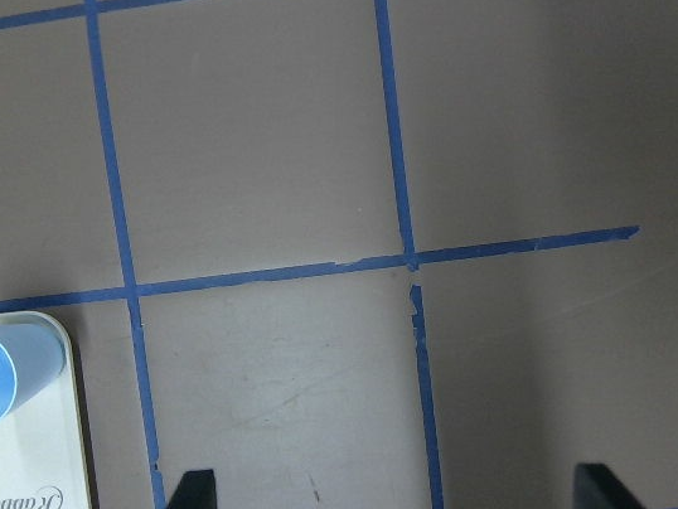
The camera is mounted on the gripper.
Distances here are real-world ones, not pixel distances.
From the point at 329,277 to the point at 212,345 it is 11.7 cm.
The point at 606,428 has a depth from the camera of 48.1 cm.
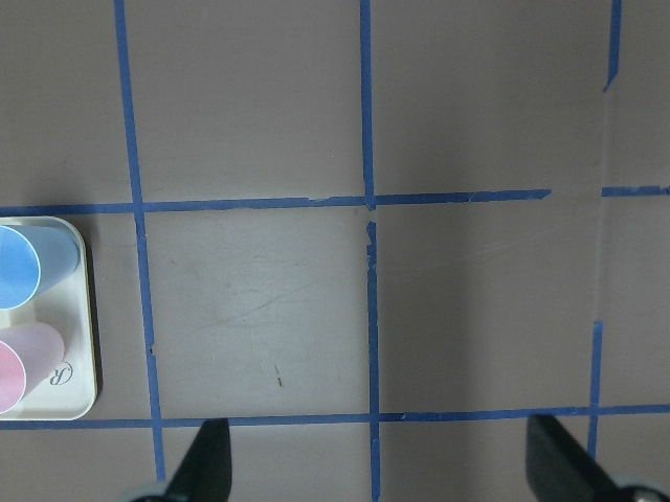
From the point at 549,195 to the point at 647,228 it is 11.0 cm.
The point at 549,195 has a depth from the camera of 49.8 cm.
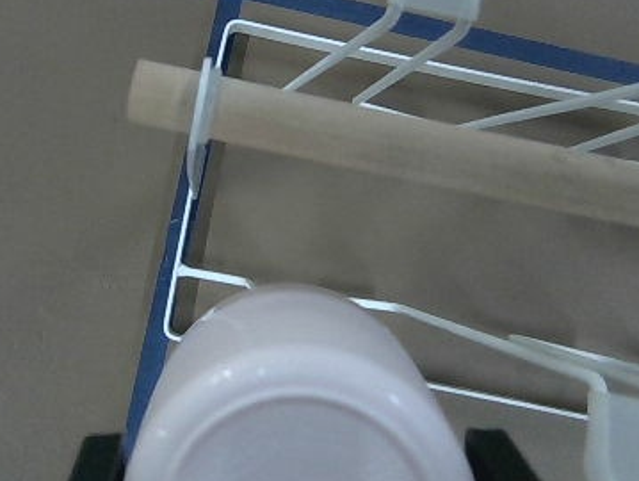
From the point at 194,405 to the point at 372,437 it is 2.8 cm.
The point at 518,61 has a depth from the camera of 36.0 cm.
